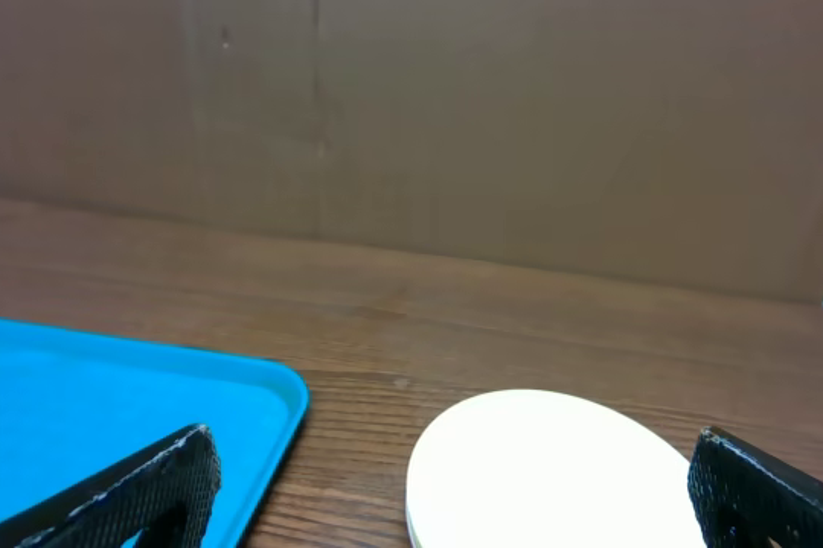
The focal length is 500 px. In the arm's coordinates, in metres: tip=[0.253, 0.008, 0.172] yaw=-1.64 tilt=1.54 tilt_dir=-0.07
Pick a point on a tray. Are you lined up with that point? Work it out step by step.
Tray: at (78, 395)
Going straight down, the gripper lands: below the image
Gap right in the image ≈ -0.241 m
Gap up in the image ≈ 0.197 m
Image right, in the arm's axes = (cos(yaw), sin(yaw)) = (cos(-1.64), sin(-1.64)) = (-0.069, -0.998)
Image up, in the arm's axes = (-sin(yaw), cos(yaw)) = (0.998, -0.069)
Move = gap right · image right + gap up · image up = -0.241 · (-0.069, -0.998) + 0.197 · (0.998, -0.069) = (0.213, 0.227) m
Goal = tip + move = (0.253, 0.008) + (0.213, 0.227) = (0.466, 0.235) m
Distance to move = √(0.213² + 0.227²) = 0.311 m
Lined up (within 0.02 m)? 0.311 ≥ 0.02, so no
